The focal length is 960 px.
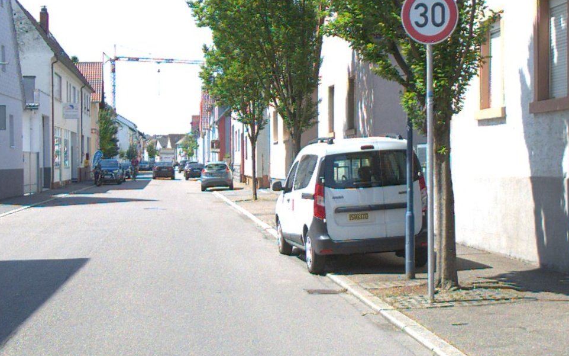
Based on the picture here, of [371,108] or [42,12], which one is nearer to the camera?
[371,108]

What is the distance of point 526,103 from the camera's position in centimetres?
1371

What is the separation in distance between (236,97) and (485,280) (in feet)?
88.2

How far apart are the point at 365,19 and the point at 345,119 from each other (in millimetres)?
15270

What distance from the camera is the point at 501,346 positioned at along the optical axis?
309 inches

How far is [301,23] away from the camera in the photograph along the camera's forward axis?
866 inches

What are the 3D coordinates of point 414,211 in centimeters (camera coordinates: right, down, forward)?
(179, 44, 1325)

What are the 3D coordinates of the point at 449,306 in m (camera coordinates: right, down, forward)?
(1.68, 1.25, 9.89)

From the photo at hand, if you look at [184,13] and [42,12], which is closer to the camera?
[184,13]

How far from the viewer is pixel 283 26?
72.3 feet

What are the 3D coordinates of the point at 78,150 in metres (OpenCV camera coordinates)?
(-14.50, -1.80, 66.48)

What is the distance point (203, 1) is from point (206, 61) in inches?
465

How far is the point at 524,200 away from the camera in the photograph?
13689 mm

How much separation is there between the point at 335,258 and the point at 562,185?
3.22 metres

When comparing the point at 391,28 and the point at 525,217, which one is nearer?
the point at 391,28

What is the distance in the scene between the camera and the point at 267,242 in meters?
18.1

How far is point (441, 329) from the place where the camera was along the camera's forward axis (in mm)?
8609

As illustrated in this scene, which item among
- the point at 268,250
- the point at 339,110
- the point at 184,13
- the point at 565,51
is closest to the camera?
the point at 565,51

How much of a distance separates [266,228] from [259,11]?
5024 mm

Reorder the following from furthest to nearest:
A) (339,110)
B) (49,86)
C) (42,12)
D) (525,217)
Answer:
(42,12)
(49,86)
(339,110)
(525,217)

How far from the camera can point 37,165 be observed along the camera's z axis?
46.0m

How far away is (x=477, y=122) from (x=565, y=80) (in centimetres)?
308

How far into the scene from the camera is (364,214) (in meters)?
13.1
